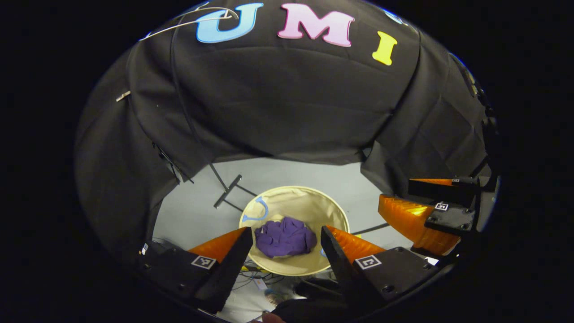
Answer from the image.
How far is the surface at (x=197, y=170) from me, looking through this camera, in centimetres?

100.7 centimetres

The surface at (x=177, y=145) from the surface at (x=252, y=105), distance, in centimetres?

62.0 centimetres

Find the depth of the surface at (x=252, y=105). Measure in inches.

26.1 inches

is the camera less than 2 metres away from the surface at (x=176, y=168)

yep

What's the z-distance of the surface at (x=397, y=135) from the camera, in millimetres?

798 millimetres

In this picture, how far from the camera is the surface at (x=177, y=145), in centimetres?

77.0 centimetres

